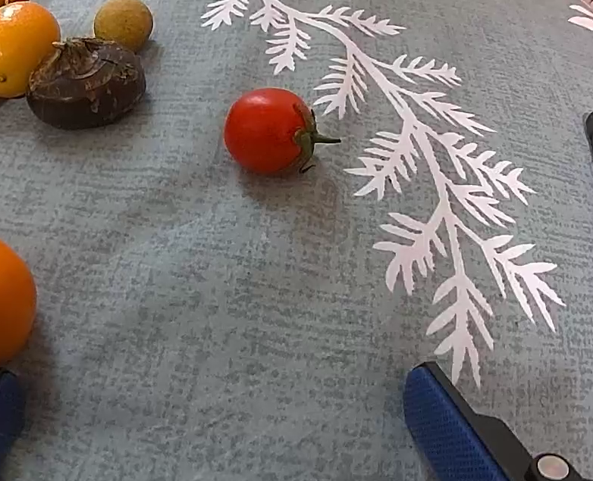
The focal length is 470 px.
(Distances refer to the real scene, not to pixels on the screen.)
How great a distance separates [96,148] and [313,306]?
8.9cm

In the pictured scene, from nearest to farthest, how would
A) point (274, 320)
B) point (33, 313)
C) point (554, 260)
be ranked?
1. point (33, 313)
2. point (274, 320)
3. point (554, 260)

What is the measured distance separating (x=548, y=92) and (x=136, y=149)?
0.20 meters

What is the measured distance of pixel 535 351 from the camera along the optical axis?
125mm

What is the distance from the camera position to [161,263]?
0.411 feet

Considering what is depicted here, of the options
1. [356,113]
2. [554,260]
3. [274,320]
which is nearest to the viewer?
[274,320]

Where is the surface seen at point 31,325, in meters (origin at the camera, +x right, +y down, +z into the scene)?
(-0.064, 0.021, 0.099)

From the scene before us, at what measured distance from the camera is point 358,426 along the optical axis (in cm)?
10.7

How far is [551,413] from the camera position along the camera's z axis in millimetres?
114

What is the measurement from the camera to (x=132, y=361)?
0.357 feet

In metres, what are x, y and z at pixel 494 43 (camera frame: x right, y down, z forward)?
(0.111, -0.104, 0.222)

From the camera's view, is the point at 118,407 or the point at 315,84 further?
the point at 315,84

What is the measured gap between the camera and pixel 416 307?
5.04 inches

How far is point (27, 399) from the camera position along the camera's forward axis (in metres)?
0.10

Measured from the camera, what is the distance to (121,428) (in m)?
0.10

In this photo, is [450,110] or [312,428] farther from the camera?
[450,110]

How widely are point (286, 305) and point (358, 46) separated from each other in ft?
0.43

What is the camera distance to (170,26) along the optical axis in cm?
19.2

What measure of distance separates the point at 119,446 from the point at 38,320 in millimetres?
42

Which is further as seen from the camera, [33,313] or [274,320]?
[274,320]

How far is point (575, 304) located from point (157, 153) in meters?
0.15

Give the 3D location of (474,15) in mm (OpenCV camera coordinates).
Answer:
(109, -129, 237)

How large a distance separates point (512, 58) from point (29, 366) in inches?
9.92
